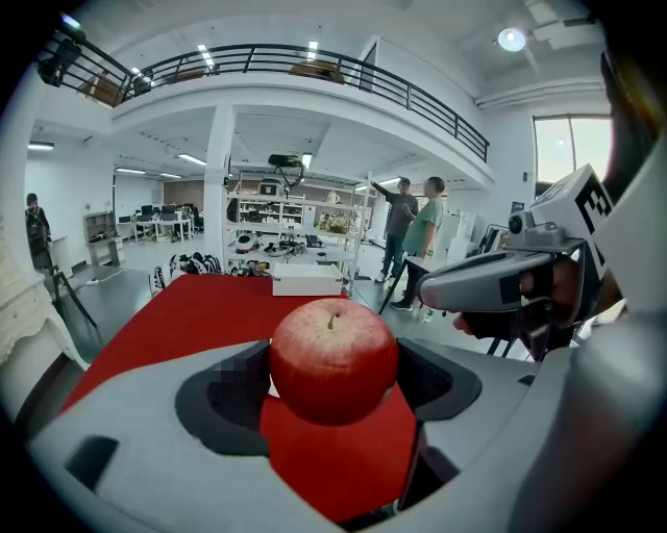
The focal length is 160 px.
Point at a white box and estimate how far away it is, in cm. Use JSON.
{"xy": [293, 280], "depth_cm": 52.6}
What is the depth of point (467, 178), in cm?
260.2
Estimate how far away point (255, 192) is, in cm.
195.9
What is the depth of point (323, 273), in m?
0.589
